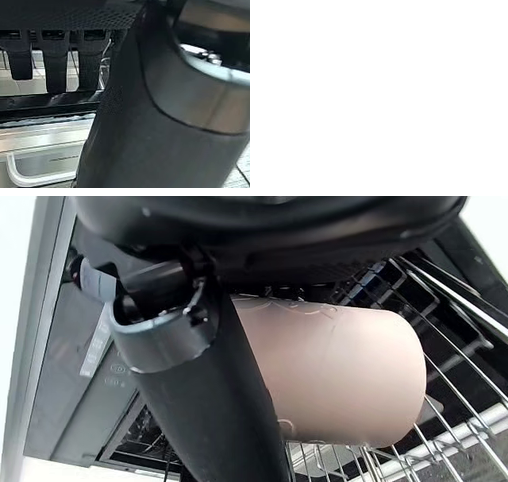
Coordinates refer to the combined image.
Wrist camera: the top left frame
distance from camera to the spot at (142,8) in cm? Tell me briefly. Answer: The camera depth at the spot at (142,8) is 6.8 centimetres.
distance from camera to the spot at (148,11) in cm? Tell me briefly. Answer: The camera depth at the spot at (148,11) is 6.5 centimetres.
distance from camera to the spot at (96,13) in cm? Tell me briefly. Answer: The camera depth at the spot at (96,13) is 7.3 centimetres.
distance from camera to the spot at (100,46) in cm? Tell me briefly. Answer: The camera depth at the spot at (100,46) is 13.1 centimetres.
